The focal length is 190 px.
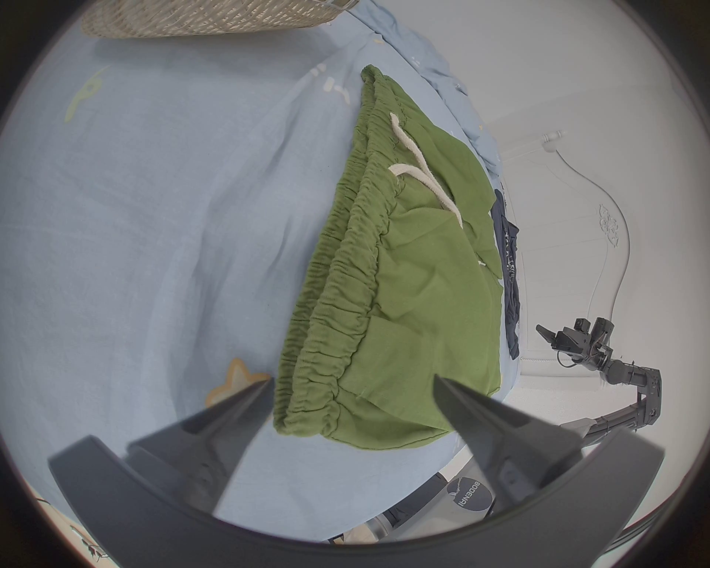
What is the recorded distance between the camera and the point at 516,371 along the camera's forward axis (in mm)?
631

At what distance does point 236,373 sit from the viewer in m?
0.07

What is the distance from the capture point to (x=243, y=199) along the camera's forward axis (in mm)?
82

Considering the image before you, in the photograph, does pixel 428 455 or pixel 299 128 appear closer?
pixel 299 128

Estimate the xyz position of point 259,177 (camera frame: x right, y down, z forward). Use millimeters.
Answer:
(-51, -57, 87)

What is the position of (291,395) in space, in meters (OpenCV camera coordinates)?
(-0.029, 0.050, 0.076)

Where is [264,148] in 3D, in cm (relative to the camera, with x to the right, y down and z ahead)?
(-5.1, -7.7, 8.8)

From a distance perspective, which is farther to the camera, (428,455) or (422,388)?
(428,455)

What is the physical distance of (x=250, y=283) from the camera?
0.270 feet

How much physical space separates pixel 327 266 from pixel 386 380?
0.07 m

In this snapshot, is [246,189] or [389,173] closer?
[246,189]

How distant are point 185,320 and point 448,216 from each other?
0.19 meters

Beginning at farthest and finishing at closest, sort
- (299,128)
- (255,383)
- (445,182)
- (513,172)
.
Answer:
1. (513,172)
2. (445,182)
3. (299,128)
4. (255,383)

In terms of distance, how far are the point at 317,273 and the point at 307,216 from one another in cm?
3.6

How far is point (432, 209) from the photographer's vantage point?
14.0 centimetres

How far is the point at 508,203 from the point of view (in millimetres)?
899

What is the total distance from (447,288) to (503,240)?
2.052ft

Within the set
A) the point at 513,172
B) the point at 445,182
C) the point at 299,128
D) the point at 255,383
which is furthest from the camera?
the point at 513,172

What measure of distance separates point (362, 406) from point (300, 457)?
0.05 meters

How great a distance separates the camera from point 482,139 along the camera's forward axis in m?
0.55

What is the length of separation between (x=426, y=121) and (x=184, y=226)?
0.22 metres

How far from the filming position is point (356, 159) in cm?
11.2

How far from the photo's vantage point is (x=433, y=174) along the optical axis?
160mm
